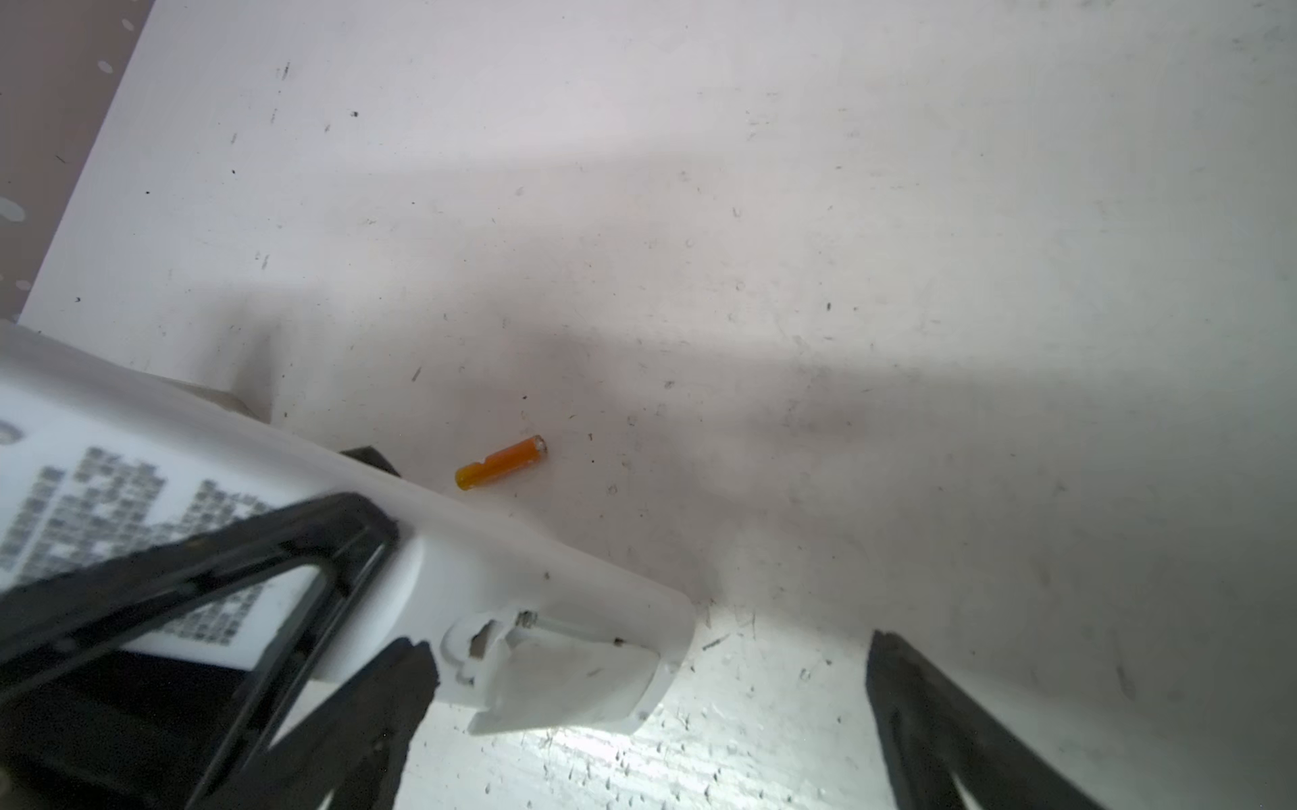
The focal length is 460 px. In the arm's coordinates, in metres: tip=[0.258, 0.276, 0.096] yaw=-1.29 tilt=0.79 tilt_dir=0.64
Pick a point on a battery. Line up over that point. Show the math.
Battery: at (500, 463)
Where the gripper would land: (717, 599)
Offset right in the picture ~ -0.093 m
Offset up in the picture ~ 0.051 m
Picture right, in the arm's axes = (cos(yaw), sin(yaw)) = (cos(-1.29), sin(-1.29)) = (0.277, -0.961)
Picture up, in the arm's axes = (-sin(yaw), cos(yaw)) = (0.961, 0.277)
Move = offset right * picture right + offset up * picture up = -0.093 * (0.277, -0.961) + 0.051 * (0.961, 0.277) = (0.023, 0.103) m
Target = tip + move = (0.258, 0.276) + (0.023, 0.103) = (0.281, 0.379) m
Length of the move = sqrt(0.023**2 + 0.103**2) = 0.106 m
Lined up before the move (within 0.02 m)? 0.106 >= 0.02, so no
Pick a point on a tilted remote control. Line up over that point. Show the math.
Tilted remote control: at (492, 582)
Where the gripper would land: (717, 599)
Offset right in the picture ~ -0.044 m
Offset up in the picture ~ 0.012 m
Picture right, in the arm's axes = (cos(yaw), sin(yaw)) = (cos(-1.29), sin(-1.29)) = (0.277, -0.961)
Picture up, in the arm's axes = (-sin(yaw), cos(yaw)) = (0.961, 0.277)
Move = offset right * picture right + offset up * picture up = -0.044 * (0.277, -0.961) + 0.012 * (0.961, 0.277) = (-0.001, 0.046) m
Target = tip + move = (0.258, 0.276) + (-0.001, 0.046) = (0.257, 0.322) m
Length of the move = sqrt((-0.001)**2 + 0.046**2) = 0.046 m
Lined up before the move (within 0.02 m)? 0.046 >= 0.02, so no
